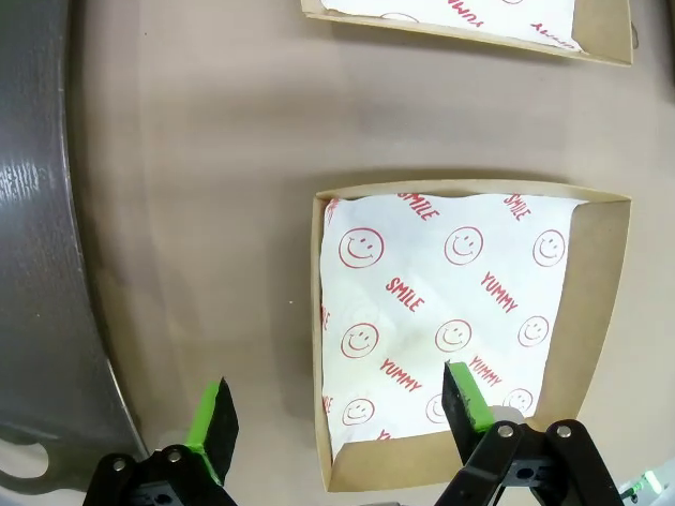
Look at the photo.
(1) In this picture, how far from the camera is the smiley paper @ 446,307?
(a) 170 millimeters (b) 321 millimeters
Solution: (a) 170 millimeters
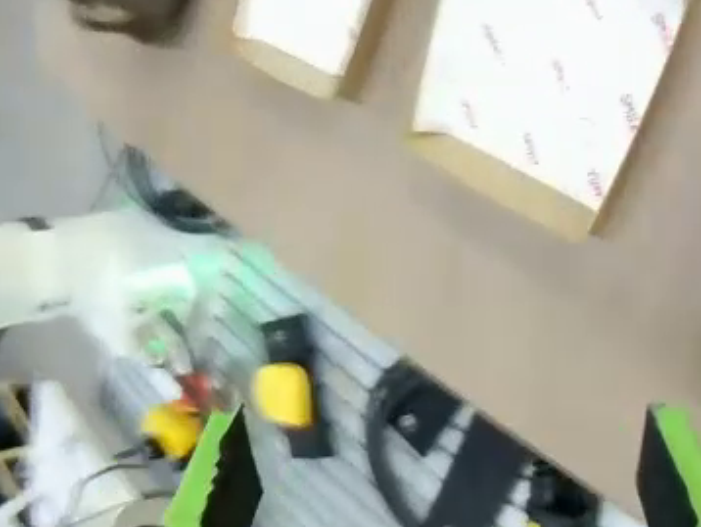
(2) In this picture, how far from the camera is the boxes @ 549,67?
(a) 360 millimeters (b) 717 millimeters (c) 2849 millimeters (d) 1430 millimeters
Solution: (a) 360 millimeters
